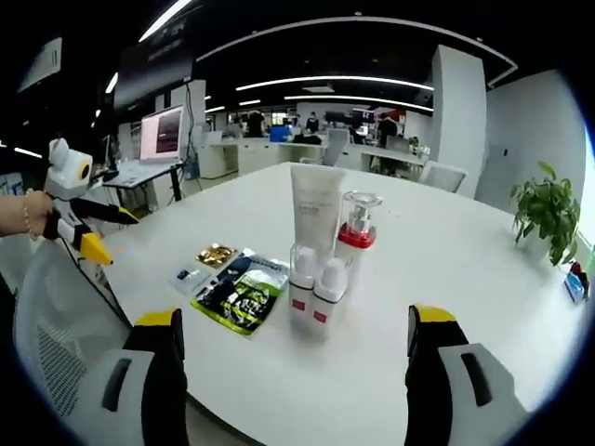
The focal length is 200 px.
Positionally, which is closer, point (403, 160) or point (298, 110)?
point (403, 160)

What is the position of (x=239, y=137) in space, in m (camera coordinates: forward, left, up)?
(4.151, 1.273, 2.027)

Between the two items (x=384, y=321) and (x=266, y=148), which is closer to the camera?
(x=384, y=321)

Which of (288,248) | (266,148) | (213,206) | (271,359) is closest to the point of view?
(271,359)

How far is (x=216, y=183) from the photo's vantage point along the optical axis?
338.7cm

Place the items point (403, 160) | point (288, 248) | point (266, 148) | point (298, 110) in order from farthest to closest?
point (298, 110)
point (266, 148)
point (403, 160)
point (288, 248)

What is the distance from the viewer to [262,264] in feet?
1.141

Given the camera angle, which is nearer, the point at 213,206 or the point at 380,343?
the point at 380,343

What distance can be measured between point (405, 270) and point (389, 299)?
9.0cm

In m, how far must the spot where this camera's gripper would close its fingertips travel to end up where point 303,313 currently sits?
0.093

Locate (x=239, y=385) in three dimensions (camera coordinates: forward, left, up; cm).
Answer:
(15.7, 6.0, -17.7)

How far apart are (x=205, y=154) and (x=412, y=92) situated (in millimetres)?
5684

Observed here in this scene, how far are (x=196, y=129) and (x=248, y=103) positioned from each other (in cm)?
252.6

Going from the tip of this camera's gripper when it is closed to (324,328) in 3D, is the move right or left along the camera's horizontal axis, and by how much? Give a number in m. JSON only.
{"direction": "right", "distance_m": 0.023}

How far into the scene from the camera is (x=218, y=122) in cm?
488.8

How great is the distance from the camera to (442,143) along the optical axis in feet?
6.227

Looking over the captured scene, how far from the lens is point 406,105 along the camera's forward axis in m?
4.388

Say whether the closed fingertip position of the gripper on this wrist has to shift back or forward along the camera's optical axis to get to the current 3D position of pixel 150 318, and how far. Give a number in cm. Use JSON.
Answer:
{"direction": "back", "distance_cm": 5.3}

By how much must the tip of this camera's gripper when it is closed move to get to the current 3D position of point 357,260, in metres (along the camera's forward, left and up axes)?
(0.071, -0.055, 0.017)

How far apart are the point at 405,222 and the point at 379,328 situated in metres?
0.381

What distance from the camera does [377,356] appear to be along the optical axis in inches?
7.38

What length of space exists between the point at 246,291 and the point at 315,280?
0.487 ft

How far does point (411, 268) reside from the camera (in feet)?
1.098

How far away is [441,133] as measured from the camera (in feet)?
6.096

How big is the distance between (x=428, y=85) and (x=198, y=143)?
17.685 feet

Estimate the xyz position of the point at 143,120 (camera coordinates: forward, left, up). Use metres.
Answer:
(0.657, 0.742, 0.513)

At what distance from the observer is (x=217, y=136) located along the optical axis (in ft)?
10.983
